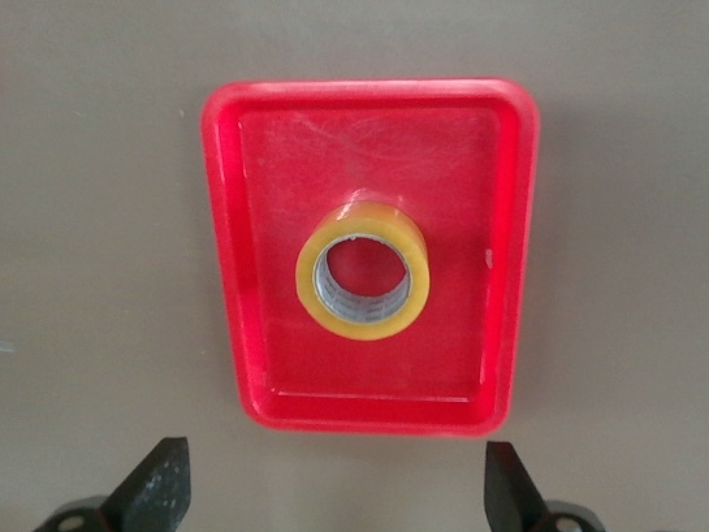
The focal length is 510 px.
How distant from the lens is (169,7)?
40.7 centimetres

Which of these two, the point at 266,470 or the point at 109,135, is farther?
the point at 266,470

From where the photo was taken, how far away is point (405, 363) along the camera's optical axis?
1.655ft

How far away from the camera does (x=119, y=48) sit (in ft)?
1.389

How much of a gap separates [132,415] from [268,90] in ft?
1.299

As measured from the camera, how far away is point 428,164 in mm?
428

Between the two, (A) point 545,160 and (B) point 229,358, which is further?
(B) point 229,358

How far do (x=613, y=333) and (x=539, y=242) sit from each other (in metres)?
0.120

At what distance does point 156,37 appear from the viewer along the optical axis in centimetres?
41.6

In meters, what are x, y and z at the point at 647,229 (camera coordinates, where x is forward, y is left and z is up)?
(0.427, -0.256, 0.032)

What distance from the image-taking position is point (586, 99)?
394mm

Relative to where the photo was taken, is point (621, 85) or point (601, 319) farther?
point (601, 319)

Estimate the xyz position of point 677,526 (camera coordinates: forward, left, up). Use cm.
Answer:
(54.4, -36.3, -29.3)

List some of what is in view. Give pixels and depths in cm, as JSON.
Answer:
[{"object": "tray", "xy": [476, 190], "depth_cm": 43.2}, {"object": "tape", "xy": [362, 275], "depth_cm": 47.5}]

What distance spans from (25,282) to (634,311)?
1.963 ft

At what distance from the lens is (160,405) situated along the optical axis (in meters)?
0.561

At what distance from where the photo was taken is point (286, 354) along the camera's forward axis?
0.516 metres

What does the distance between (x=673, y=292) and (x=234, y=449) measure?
48.2 centimetres
